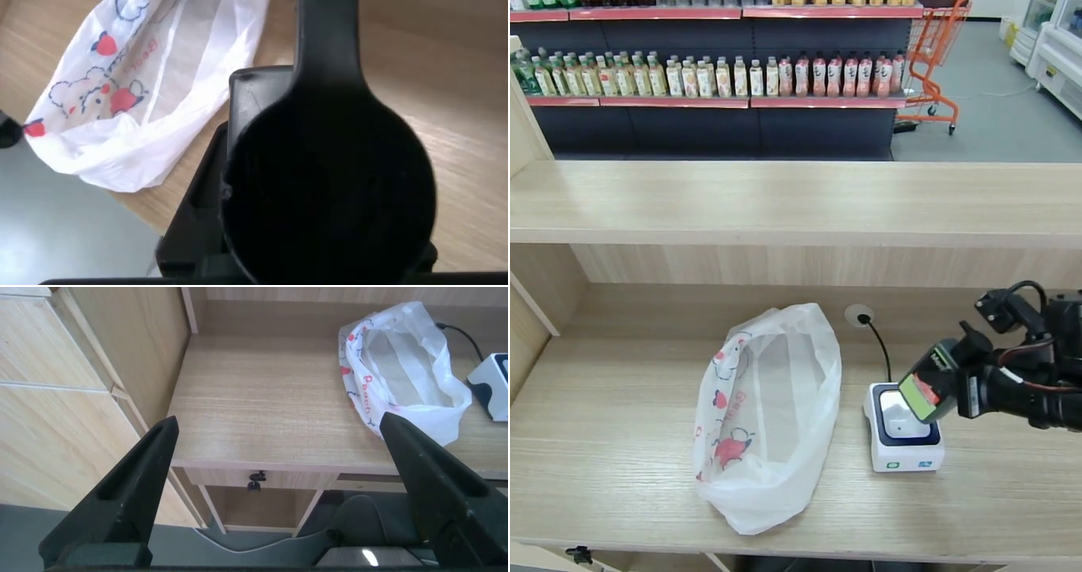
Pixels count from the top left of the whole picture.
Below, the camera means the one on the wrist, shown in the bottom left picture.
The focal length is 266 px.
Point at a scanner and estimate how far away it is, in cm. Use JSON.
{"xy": [494, 381], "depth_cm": 46.2}
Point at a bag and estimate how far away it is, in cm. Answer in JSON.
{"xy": [397, 366], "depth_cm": 54.3}
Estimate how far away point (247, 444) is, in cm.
44.1
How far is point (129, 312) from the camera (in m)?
0.375
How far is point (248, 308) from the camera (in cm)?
66.2
